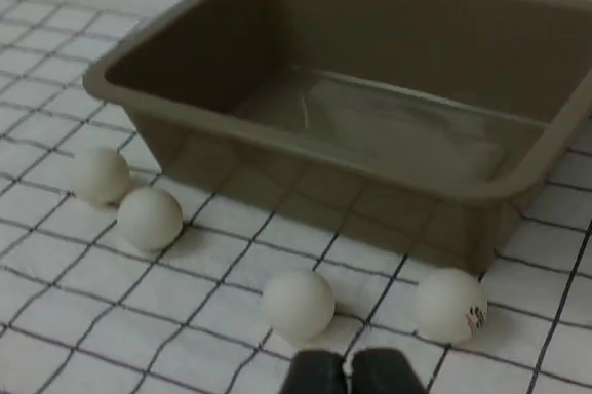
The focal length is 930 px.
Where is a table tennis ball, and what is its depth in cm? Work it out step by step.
Position in the image: (449, 299)
Endpoints: (451, 269), (451, 343)
Size in pixels = 343 - 269 = 74 px
Actual size: about 3.9 cm
Distance = focal length * actual size / size in pixels = 930 * 3.9 / 74 = 49.0 cm
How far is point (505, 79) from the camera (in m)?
0.67
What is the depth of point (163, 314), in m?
0.55
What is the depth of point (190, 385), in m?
0.50
